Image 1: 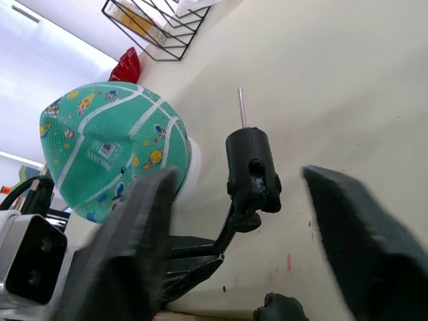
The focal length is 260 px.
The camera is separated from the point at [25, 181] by 18.6 cm.
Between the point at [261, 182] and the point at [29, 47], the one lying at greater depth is the point at [29, 47].
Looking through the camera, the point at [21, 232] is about 14.4 cm away.
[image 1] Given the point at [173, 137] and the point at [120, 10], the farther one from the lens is the point at [120, 10].
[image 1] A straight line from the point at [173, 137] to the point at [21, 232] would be 15.1 cm long.
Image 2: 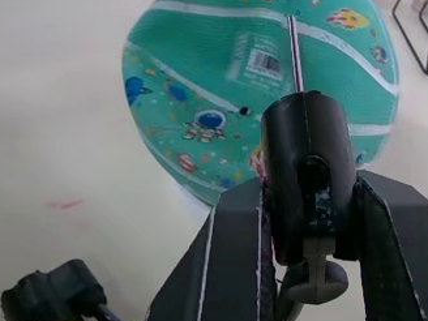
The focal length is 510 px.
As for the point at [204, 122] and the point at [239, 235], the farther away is the point at [204, 122].
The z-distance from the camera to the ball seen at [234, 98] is 30.0 cm.
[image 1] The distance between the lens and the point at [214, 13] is 47.2 cm.
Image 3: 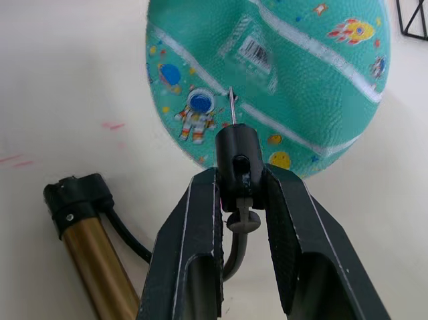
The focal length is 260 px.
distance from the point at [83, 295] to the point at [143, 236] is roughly 6.0 cm
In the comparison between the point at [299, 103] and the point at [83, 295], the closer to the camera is the point at [299, 103].
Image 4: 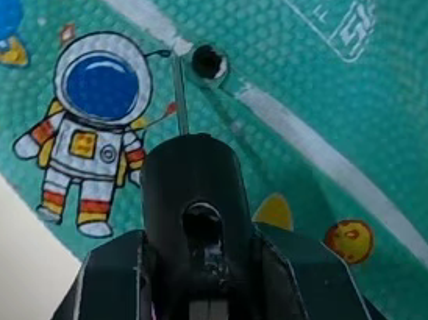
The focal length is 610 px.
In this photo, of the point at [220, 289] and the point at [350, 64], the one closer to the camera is the point at [220, 289].
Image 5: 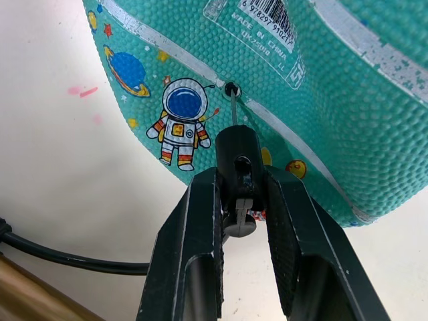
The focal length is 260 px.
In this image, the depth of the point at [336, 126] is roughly 8.0 cm.
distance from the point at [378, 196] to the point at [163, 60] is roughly 9.4 cm
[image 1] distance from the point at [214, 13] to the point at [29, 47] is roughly 92.2 cm
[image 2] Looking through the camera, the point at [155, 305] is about 6.8 cm away.
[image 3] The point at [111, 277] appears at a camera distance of 18.0 cm.
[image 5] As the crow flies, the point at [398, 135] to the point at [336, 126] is 1.7 cm.
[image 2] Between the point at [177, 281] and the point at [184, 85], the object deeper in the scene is the point at [184, 85].
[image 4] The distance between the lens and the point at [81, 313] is 7.2 cm.
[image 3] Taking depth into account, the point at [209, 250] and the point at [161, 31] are 16.9 cm apart.
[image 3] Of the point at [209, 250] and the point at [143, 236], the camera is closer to the point at [209, 250].
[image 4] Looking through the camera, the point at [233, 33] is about 11.8 cm away.
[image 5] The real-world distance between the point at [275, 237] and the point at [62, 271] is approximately 17.9 cm.
